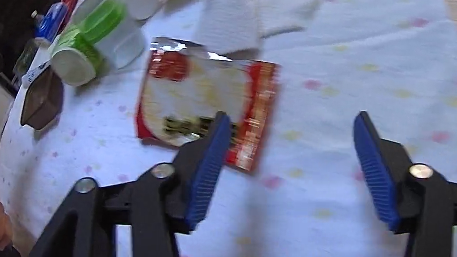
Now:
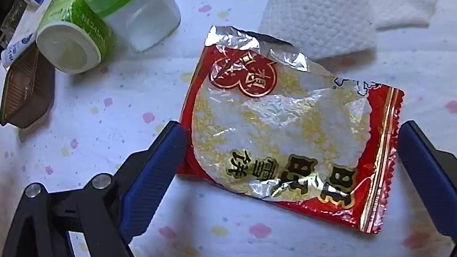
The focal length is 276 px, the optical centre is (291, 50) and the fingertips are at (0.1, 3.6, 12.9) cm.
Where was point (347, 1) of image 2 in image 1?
[237, 17]
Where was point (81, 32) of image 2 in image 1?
[81, 55]
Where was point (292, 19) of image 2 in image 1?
[204, 32]
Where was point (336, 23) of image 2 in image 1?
[227, 32]
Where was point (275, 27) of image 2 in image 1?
[194, 39]
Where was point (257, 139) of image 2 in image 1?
[179, 108]
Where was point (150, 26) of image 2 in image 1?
[127, 51]
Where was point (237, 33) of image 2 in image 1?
[169, 41]
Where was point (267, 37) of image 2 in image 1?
[186, 42]
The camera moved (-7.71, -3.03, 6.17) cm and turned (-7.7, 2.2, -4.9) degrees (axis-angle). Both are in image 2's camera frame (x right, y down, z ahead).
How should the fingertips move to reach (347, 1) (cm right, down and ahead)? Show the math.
Match in image 1: (237, 17)
Lens distortion: small
Without the rotation = (237, 17) rotated by (7.7, -2.2, 4.9) degrees = (229, -27)
Shift in x = 229 - 347 = -118 px
Pixels from centre = 229 - 291 = -62 px
Depth = (focal length × move right - pixels from centre × move ahead) / shift = (276 × (-7.71) - (-62) × 6.17) / (-118) = (-2127.96 - (-382.54)) / (-118) = -1745.42 / (-118) = 14.8 cm
Right of the camera = (x - centre x) × depth / focal length = (347 - 291) × 14.8 / 276 = 3.0 cm
Down from the camera = (y - centre y) × depth / focal length = (1 - 50) × 14.8 / 276 = -2.6 cm
Offset = (right, down, depth) - fingertips = (3.0, -2.6, 14.8) - (0.1, 3.6, 12.9) = (2.9, -6.2, 1.9) cm
Between the fingers? no
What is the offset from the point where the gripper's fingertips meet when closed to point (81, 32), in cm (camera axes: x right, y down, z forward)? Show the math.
Match in image 1: (81, 55)
Lens distortion: large, but it mostly cancels out here
Without the rotation = (81, 55) rotated by (7.7, -2.2, 4.9) degrees = (63, -2)
Shift in y = -2 - 32 = -34 px
Pixels from centre = -2 - 50 = -52 px
Depth = (focal length × move down - pixels from centre × move ahead) / shift = (276 × (-3.03) - (-52) × 6.17) / (-34) = (-836.28 - (-320.84)) / (-34) = -515.44 / (-34) = 15.2 cm
Right of the camera ≈ -14.7 cm
Down from the camera ≈ -1.3 cm
Offset = (right, down, depth) - fingertips = (-14.7, -1.3, 15.2) - (0.1, 3.6, 12.9) = (-14.8, -4.9, 2.3) cm
Between the fingers? no
